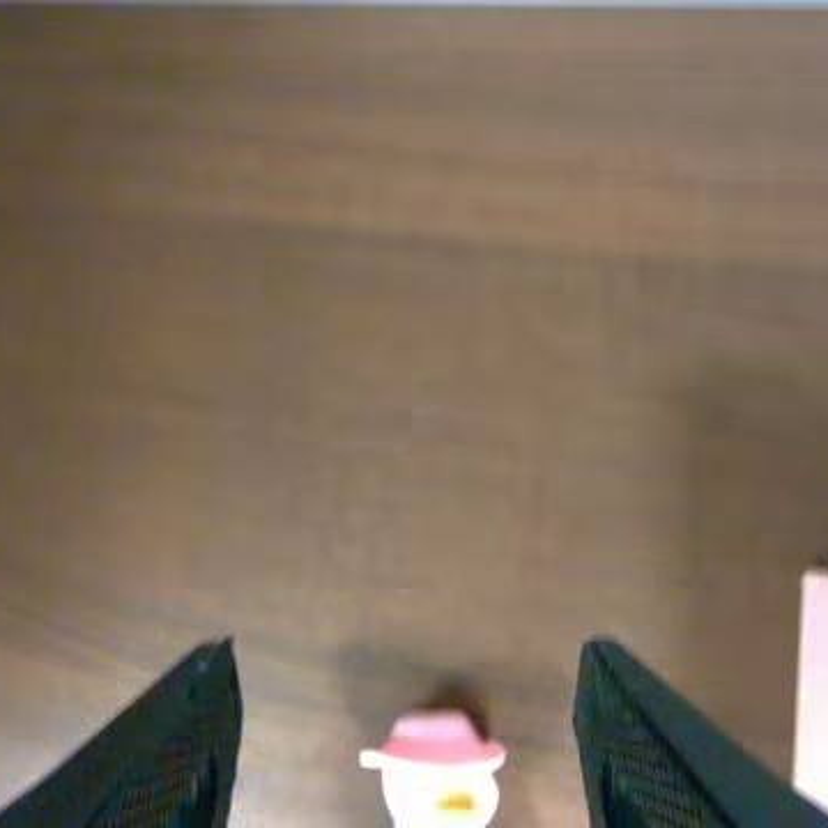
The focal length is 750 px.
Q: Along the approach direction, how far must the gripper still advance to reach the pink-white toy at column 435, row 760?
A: 0.161 metres
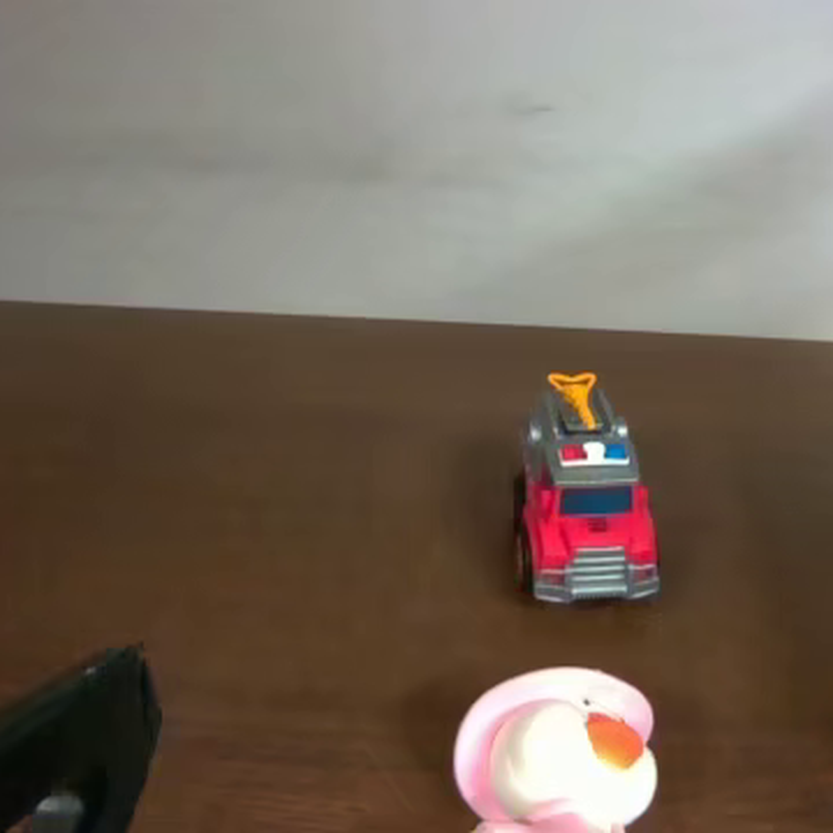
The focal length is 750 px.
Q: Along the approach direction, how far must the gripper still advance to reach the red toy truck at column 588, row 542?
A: 0.205 metres
